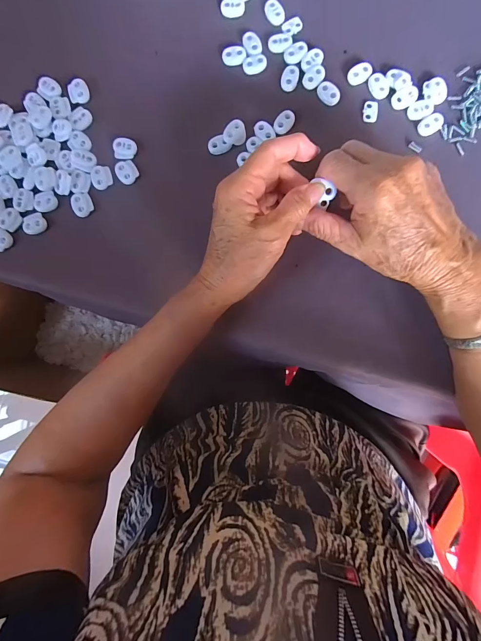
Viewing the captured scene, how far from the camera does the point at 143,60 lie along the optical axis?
0.30 m

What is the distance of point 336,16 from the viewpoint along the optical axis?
0.29m

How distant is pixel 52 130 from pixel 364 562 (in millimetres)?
444

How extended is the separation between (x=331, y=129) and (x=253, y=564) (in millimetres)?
350

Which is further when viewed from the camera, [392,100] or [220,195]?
[392,100]

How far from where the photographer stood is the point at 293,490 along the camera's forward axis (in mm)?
251

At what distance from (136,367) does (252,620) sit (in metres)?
0.17

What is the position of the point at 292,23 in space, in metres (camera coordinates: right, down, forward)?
(0.049, -0.280, 0.294)

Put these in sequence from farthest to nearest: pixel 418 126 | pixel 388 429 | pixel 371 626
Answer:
pixel 388 429, pixel 418 126, pixel 371 626

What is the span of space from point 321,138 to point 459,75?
0.446 feet

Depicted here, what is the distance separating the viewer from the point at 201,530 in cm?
20.9

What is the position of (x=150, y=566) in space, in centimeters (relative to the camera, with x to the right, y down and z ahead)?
(-5.6, 15.2, 19.3)

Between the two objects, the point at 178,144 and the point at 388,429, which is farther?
the point at 388,429

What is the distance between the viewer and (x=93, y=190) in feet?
0.99

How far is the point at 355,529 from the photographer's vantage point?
235 millimetres

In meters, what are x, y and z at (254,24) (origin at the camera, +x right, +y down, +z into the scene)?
(0.013, -0.281, 0.296)

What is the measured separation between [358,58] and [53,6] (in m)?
0.30

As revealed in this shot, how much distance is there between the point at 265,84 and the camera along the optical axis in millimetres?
296

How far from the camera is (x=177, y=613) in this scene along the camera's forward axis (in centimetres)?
16.6

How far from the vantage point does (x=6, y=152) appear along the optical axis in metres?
0.30

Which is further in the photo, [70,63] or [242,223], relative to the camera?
[70,63]

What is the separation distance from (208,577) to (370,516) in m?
0.14

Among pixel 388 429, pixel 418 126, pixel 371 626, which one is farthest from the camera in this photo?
pixel 388 429
